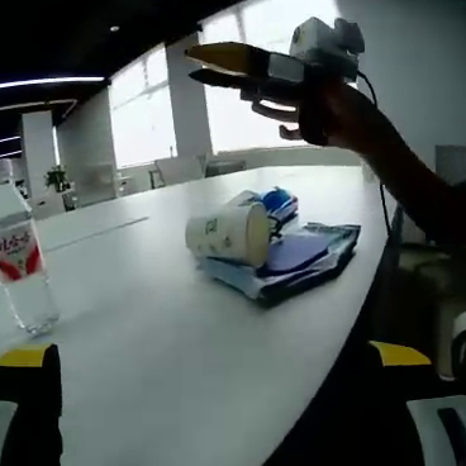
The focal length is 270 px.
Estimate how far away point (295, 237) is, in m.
0.386
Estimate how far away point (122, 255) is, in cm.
44.3
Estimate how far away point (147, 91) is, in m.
3.743
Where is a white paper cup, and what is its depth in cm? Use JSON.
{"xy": [236, 233], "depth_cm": 27.5}
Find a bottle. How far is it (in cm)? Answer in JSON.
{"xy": [13, 239], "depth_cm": 19.2}
